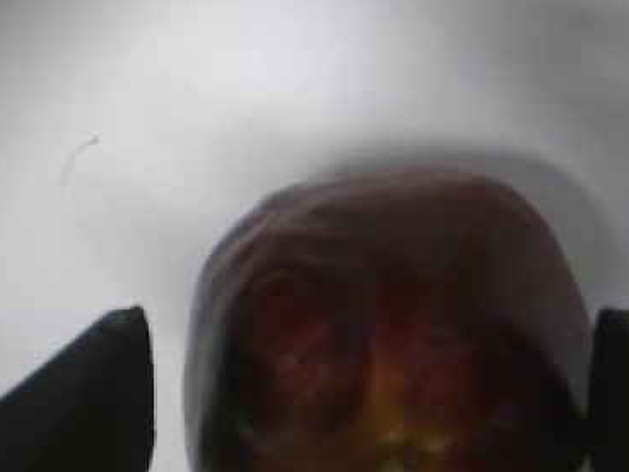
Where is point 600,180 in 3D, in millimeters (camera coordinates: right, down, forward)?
(62, -12, 179)

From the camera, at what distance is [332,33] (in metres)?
0.175

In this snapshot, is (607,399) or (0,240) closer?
(607,399)

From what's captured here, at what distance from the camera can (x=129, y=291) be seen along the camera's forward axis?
18.3 cm

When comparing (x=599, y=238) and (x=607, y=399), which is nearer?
(x=607, y=399)

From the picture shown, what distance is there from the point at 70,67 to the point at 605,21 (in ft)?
0.372

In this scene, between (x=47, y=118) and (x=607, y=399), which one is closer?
(x=607, y=399)

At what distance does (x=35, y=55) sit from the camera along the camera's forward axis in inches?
6.94

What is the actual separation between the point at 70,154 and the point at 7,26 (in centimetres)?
3.0

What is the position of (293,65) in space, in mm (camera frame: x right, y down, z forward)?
(-5, -36, 176)

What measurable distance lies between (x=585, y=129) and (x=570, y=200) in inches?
0.62

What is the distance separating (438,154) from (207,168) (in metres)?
0.049

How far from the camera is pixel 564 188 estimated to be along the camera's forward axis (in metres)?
0.180

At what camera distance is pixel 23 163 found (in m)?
0.179

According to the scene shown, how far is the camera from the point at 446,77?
0.576 ft

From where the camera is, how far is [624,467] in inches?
4.24

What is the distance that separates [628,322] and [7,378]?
0.132 m

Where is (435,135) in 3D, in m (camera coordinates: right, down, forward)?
(0.026, -0.021, 0.178)

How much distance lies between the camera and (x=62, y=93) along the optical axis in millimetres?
177

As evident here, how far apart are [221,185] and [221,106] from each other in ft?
0.054

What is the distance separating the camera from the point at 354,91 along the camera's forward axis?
0.176 metres
